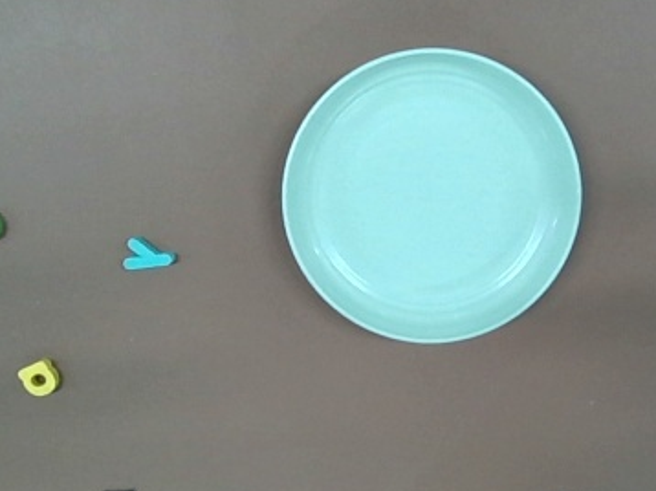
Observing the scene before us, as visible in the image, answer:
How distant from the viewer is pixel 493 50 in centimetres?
46.3

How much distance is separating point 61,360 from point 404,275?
26.6 cm

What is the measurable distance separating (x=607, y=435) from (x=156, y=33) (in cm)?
43.4

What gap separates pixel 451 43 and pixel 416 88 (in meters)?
0.038

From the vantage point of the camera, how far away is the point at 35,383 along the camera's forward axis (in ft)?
1.813

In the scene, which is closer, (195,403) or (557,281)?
(557,281)

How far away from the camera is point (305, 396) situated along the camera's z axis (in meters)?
0.538

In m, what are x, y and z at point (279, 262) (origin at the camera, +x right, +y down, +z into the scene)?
(-0.034, 0.013, 0.514)

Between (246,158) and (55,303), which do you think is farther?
(55,303)

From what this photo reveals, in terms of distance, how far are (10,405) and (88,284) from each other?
0.121 metres

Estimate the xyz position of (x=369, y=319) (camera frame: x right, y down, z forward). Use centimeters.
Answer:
(3.0, 5.2, 49.7)

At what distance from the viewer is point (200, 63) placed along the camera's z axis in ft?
1.597

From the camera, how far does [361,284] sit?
0.503m

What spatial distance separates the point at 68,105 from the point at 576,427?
0.433m

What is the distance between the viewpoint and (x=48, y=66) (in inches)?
19.62

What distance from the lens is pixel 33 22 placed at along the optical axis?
0.492 meters

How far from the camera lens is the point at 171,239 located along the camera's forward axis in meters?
0.518

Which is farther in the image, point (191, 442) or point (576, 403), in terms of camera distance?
point (191, 442)

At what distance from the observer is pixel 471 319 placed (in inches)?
19.45

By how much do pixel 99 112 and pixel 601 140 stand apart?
34.4cm

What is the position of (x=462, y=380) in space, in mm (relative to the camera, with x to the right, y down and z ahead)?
(101, 101, 521)
